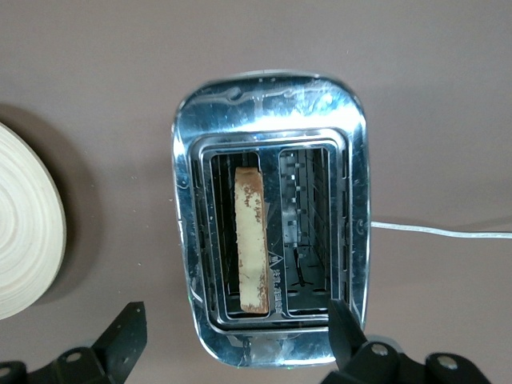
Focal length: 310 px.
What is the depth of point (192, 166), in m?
0.24
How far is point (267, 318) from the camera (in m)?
0.27
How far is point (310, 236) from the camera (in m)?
0.34
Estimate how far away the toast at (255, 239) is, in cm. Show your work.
Actual span ≈ 2.2 cm
Opposite edges: (236, 241), (266, 239)
Apparent span = sqrt((266 - 236)^2 + (241 - 239)^2) = 30 px
Distance from the camera = focal length * actual span / apparent span = 310 * 2.2 / 30 = 22.7 cm
